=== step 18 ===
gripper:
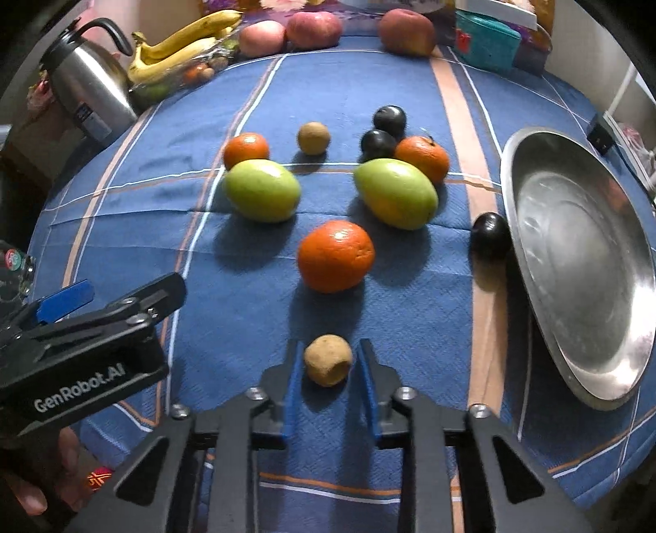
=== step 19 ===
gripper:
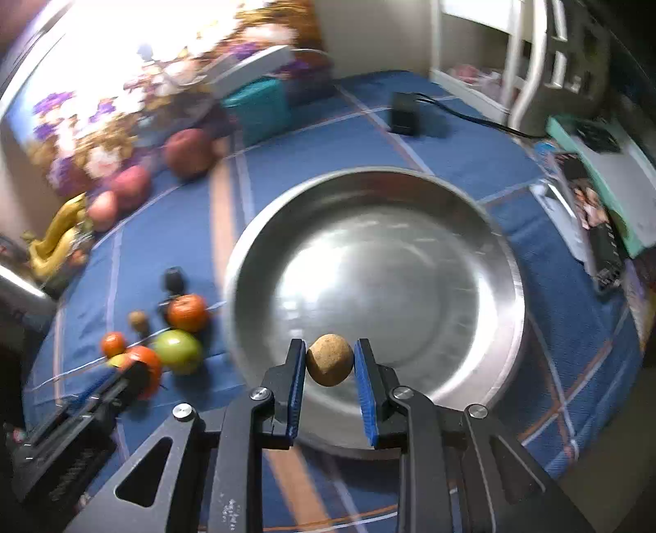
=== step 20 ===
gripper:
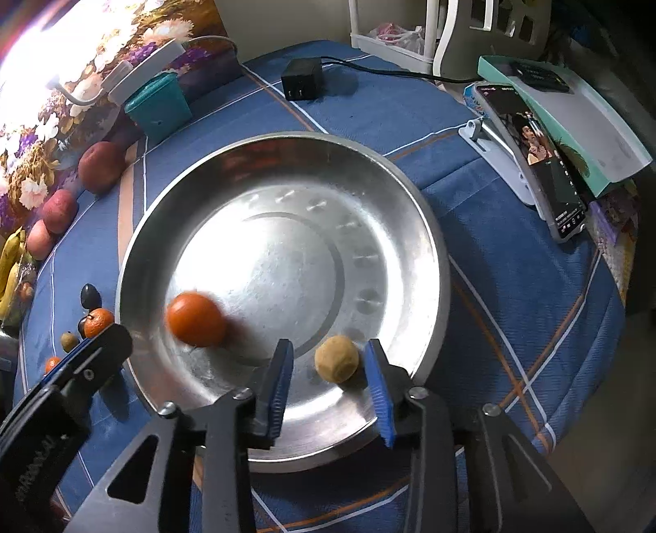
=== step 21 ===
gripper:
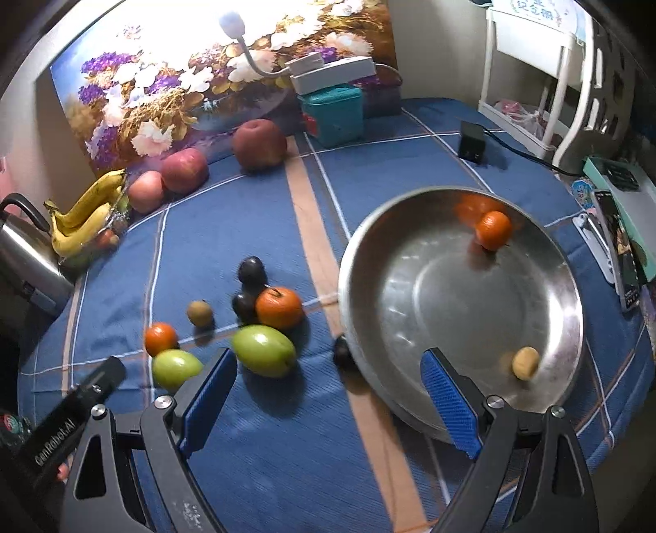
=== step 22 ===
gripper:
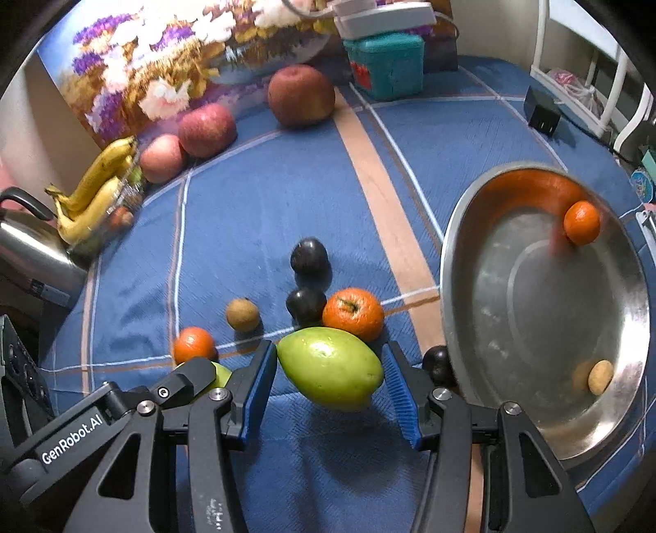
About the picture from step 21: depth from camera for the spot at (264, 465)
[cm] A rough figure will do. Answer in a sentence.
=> Measured from the camera, the spot at (264, 465) is 15 cm away.
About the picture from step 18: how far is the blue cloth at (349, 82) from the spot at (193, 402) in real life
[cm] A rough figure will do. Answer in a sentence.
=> The blue cloth at (349, 82) lies at a distance from the spot at (193, 402) of about 32 cm.
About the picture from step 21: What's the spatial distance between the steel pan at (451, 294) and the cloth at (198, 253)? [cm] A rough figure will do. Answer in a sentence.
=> The segment joining the steel pan at (451, 294) and the cloth at (198, 253) has a length of 27 cm.
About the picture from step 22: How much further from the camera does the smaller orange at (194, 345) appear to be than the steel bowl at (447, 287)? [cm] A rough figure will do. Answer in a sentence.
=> The additional distance from the camera to the smaller orange at (194, 345), beyond the steel bowl at (447, 287), is 3 cm.
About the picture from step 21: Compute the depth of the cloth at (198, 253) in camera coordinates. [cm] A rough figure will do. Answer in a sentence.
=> The range from the camera to the cloth at (198, 253) is 27 cm.
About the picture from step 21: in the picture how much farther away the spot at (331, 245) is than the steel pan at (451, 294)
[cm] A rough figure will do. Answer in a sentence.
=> The depth of the spot at (331, 245) exceeds that of the steel pan at (451, 294) by 4 cm.
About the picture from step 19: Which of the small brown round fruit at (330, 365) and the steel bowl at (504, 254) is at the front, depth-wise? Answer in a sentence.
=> For the small brown round fruit at (330, 365) versus the steel bowl at (504, 254), closer to the camera is the small brown round fruit.
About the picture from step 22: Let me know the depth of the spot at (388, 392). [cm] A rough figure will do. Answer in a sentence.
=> The distance from the camera to the spot at (388, 392) is 15 cm.
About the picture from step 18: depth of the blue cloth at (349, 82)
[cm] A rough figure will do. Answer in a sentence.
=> The z-distance from the camera to the blue cloth at (349, 82) is 20 cm.
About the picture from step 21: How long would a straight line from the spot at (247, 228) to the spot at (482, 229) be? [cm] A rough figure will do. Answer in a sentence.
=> Going straight from the spot at (247, 228) to the spot at (482, 229) covers 25 cm.
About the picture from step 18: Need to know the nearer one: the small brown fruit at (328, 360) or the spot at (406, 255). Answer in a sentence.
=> Comparing the small brown fruit at (328, 360) and the spot at (406, 255), the smaller distance from the camera belongs to the small brown fruit at (328, 360).
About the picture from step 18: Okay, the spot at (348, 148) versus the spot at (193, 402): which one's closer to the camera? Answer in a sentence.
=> Between the spot at (193, 402) and the spot at (348, 148), the nearer to the camera turns out to be the spot at (193, 402).
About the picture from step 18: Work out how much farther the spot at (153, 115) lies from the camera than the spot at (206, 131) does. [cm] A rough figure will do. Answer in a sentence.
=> Relative to the camera, the spot at (153, 115) is deeper than the spot at (206, 131) by 4 cm.
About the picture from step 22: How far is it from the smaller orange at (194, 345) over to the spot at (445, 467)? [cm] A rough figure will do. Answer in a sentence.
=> The Euclidean distance from the smaller orange at (194, 345) to the spot at (445, 467) measures 17 cm.
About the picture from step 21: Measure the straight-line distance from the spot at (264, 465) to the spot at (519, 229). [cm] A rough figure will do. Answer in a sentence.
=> The vector from the spot at (264, 465) to the spot at (519, 229) has a length of 33 cm.
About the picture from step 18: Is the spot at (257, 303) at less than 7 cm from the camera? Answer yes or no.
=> No.
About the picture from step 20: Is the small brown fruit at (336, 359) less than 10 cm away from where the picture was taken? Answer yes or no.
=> No.
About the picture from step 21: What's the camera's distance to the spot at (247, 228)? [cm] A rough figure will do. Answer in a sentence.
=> The estimated depth of the spot at (247, 228) from the camera is 27 cm.
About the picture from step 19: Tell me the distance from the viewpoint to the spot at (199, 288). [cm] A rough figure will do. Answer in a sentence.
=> The distance from the camera to the spot at (199, 288) is 23 cm.
